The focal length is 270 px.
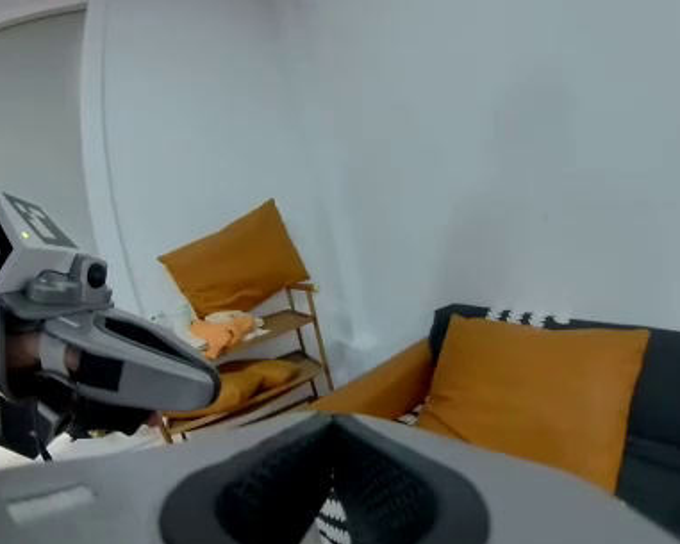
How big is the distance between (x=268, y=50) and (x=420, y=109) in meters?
0.937

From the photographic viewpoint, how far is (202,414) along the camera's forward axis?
0.824m

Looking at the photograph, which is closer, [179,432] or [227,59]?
[179,432]

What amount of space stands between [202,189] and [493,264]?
1139 mm

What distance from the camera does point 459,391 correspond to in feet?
2.094

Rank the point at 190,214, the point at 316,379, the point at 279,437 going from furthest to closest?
the point at 316,379 → the point at 190,214 → the point at 279,437

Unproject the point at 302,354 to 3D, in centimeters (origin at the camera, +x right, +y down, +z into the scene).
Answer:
(-17.9, 39.4, 125.5)

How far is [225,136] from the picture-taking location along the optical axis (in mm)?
1082

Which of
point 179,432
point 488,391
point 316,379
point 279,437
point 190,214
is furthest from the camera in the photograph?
point 316,379

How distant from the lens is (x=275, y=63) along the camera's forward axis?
3.854ft

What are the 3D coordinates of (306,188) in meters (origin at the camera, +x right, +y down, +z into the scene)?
(-0.166, -0.414, 1.294)

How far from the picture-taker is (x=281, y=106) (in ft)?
3.957

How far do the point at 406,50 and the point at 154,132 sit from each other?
3.374 ft

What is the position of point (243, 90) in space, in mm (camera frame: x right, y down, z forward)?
(-454, -867, 1106)

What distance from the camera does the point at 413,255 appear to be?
101.5 cm

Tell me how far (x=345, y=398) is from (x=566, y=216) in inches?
30.70

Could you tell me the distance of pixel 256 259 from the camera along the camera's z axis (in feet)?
3.600

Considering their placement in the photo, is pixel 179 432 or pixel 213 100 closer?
pixel 179 432

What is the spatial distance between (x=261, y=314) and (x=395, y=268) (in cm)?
64.1

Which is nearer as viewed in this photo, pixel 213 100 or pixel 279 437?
pixel 279 437

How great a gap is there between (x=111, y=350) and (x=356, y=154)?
113.4 centimetres

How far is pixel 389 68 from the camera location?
33.25 inches

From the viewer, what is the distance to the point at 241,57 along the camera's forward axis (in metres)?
1.087
